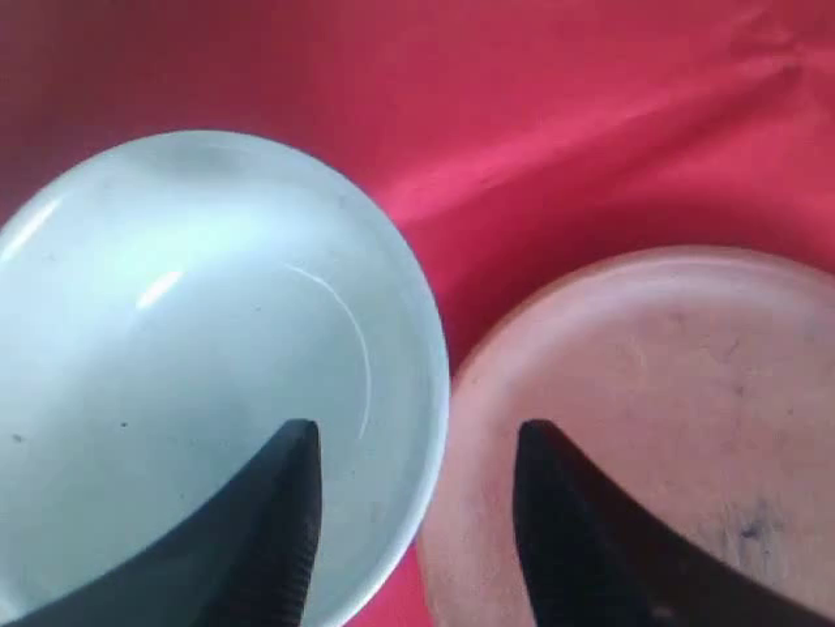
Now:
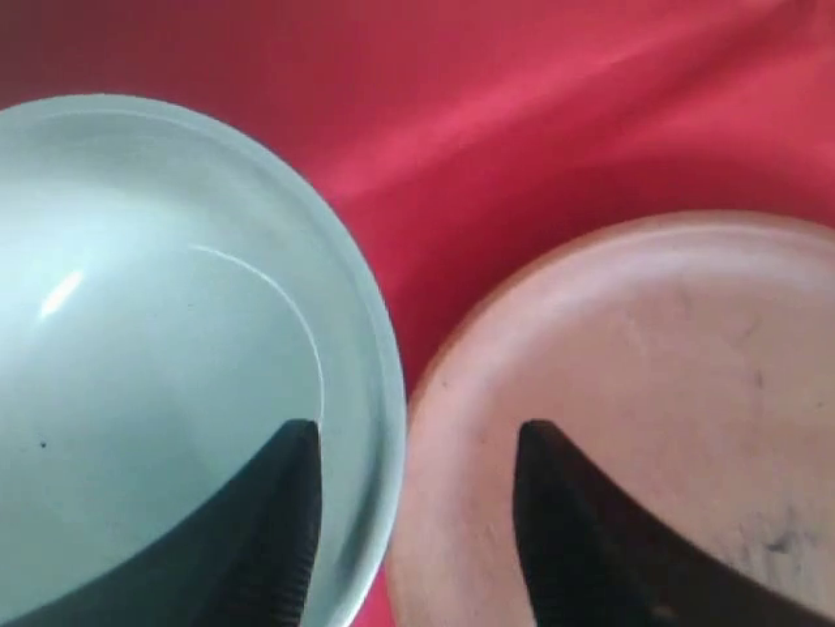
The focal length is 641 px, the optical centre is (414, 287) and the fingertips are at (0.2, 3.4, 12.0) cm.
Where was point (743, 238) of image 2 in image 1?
[731, 270]
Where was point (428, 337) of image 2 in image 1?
[461, 344]
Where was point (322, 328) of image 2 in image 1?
[373, 332]
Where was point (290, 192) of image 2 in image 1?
[361, 214]
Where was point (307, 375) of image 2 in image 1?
[354, 374]
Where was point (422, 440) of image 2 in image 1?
[454, 429]
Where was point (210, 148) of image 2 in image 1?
[298, 175]
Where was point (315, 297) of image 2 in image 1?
[370, 303]
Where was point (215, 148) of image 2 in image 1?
[303, 175]
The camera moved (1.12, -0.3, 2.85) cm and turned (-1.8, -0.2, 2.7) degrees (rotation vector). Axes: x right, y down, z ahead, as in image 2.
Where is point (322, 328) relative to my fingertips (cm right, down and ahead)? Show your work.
In image 1: (373, 332)
Lens distortion: small
With the camera's turn undone = (373, 332) rotated by (1.8, 0.2, -2.7) degrees = (377, 314)
Shift in x = 377 - 322 = 55 px
Pixels from centre = 377 - 414 = -37 px
Depth = (focal length * move right - pixels from centre * move ahead) / shift = (641 * 1.12 - (-37) * 2.85) / 55 = (717.92 - (-105.45)) / 55 = 823.37 / 55 = 15.0 cm
Right of the camera = (x - centre x) * depth / focal length = (322 - 414) * 15.0 / 641 = -2.2 cm
Down from the camera = (y - centre y) * depth / focal length = (328 - 287) * 15.0 / 641 = 1.0 cm
From the fingertips = (right, down, depth) - fingertips = (-2.2, 1.0, 15.0) - (0.2, 3.4, 12.0) = (-2.4, -2.4, 3.0) cm
Between the fingers? no
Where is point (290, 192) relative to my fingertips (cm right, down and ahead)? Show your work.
In image 1: (361, 214)
Lens distortion: small
With the camera's turn undone = (361, 214) rotated by (1.8, 0.2, -2.7) degrees = (359, 196)
Shift in x = 359 - 290 = 69 px
Pixels from centre = 359 - 414 = -55 px
Depth = (focal length * move right - pixels from centre * move ahead) / shift = (641 * 1.12 - (-55) * 2.85) / 69 = (717.92 - (-156.75)) / 69 = 874.67 / 69 = 12.7 cm
Right of the camera = (x - centre x) * depth / focal length = (290 - 414) * 12.7 / 641 = -2.5 cm
Down from the camera = (y - centre y) * depth / focal length = (192 - 287) * 12.7 / 641 = -1.9 cm
From the fingertips = (right, down, depth) - fingertips = (-2.5, -1.9, 12.7) - (0.2, 3.4, 12.0) = (-2.7, -5.3, 0.7) cm
Between the fingers? no
